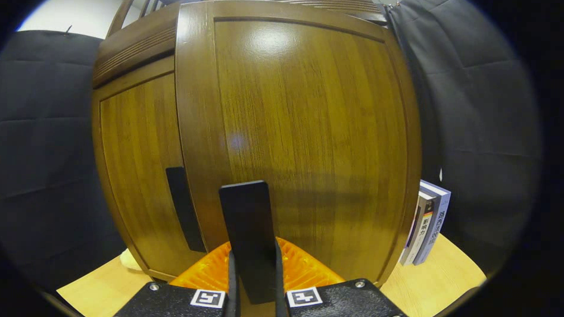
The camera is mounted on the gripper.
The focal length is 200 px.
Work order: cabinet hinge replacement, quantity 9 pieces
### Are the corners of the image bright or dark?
Dark

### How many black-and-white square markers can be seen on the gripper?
Two

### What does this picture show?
A gripper with orange fingers is up against a brown wooden cabinet with black handles, with some books standing to its right and dark cloth behind.

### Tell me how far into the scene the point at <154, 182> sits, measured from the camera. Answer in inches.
Relative to the camera, the point at <154, 182> sits at a depth of 6.8 inches.

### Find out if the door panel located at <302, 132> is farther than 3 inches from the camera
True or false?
true

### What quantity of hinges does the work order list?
9 pieces

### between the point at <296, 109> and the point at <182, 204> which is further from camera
Of the pair the point at <296, 109> and the point at <182, 204>, the one farther out is the point at <182, 204>.

